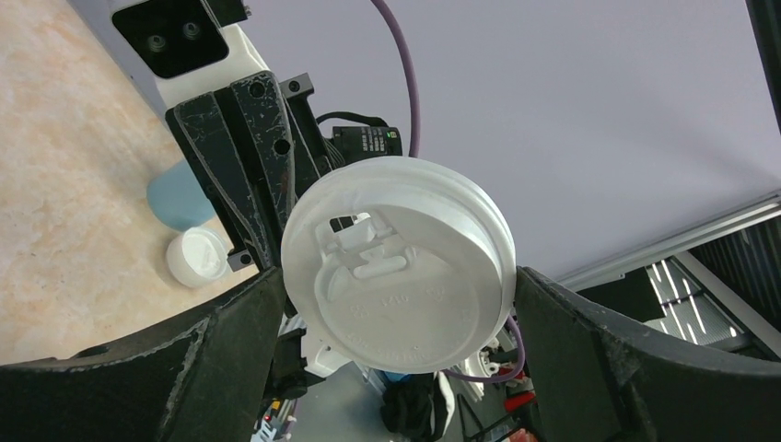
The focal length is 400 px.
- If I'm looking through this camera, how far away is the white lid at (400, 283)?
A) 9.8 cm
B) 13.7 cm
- B) 13.7 cm
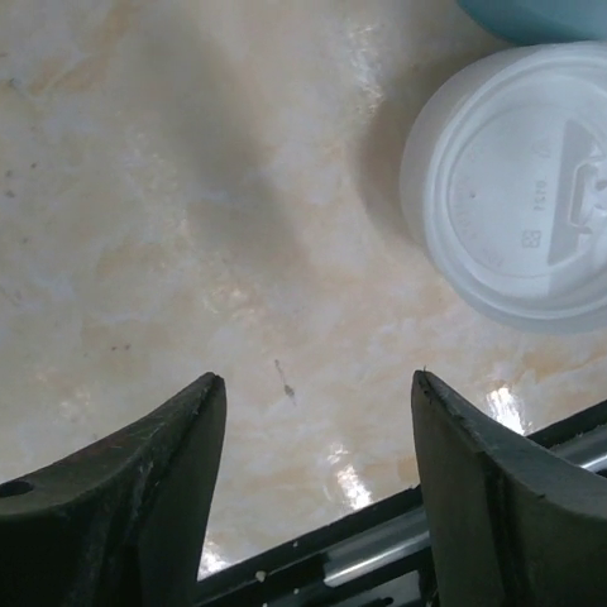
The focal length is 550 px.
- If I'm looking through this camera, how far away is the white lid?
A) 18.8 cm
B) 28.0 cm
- A) 18.8 cm
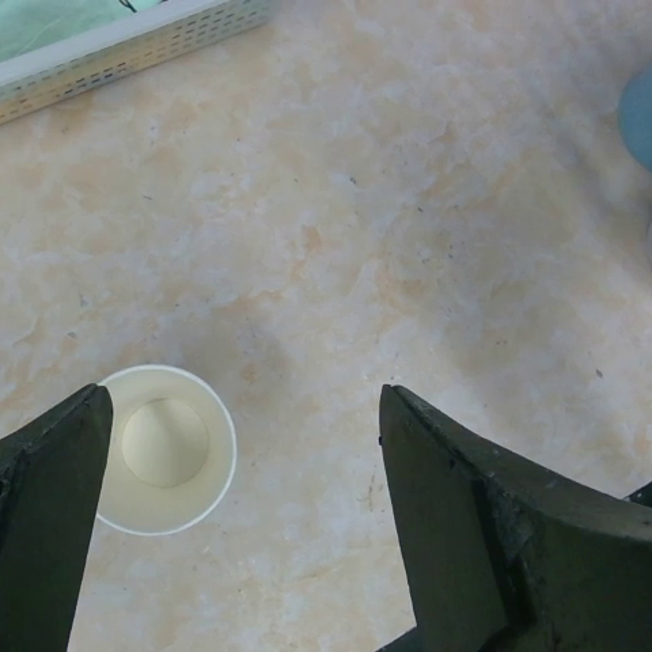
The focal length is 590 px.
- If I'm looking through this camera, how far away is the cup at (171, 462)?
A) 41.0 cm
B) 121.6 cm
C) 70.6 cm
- A) 41.0 cm
